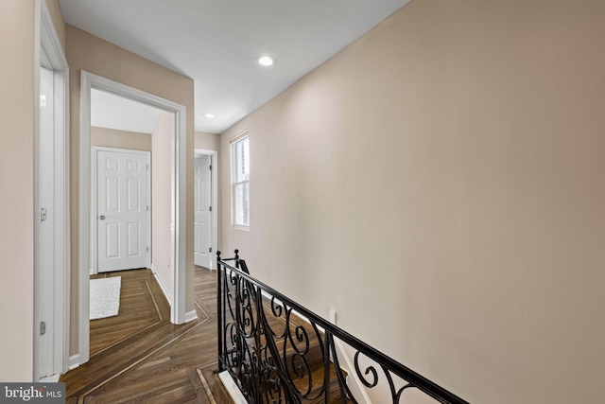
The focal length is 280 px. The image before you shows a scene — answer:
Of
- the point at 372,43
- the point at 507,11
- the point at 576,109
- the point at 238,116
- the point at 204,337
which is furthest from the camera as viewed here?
the point at 238,116

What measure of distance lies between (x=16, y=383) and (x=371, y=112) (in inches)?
90.0

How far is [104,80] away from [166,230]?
1935 mm

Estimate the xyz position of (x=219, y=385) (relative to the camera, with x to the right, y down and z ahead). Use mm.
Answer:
(-554, 1229, 1892)

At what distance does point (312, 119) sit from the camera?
2660 mm

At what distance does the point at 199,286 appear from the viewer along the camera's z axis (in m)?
4.11

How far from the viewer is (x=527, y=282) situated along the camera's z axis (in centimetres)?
126

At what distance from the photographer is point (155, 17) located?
1931mm

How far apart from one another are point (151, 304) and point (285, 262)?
1691 mm

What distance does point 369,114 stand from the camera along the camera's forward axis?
6.75 ft

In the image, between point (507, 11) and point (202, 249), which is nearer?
point (507, 11)

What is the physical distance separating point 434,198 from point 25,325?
6.74ft

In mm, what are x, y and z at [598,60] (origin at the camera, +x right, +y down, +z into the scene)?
(1129, -540, 1075)

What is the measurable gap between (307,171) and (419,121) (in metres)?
1.21

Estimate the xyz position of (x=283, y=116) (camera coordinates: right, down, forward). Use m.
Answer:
(-0.21, -0.94, 3.12)

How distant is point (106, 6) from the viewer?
6.03ft

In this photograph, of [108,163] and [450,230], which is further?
[108,163]

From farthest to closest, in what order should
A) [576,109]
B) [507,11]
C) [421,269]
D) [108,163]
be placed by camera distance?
[108,163] > [421,269] > [507,11] > [576,109]

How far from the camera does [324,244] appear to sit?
8.24 feet

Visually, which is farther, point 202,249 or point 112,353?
point 202,249

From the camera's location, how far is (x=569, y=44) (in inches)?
45.2

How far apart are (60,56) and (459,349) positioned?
2.97m

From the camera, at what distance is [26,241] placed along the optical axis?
1.21 m
